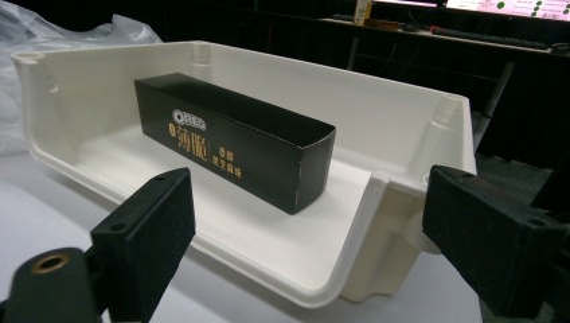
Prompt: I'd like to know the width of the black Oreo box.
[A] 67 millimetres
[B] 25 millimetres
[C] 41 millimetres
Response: A

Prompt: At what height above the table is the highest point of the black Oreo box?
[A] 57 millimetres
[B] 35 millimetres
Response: A

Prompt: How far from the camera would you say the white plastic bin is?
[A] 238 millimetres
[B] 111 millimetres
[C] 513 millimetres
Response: B

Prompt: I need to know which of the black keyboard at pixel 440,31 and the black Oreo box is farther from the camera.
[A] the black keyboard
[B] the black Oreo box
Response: A

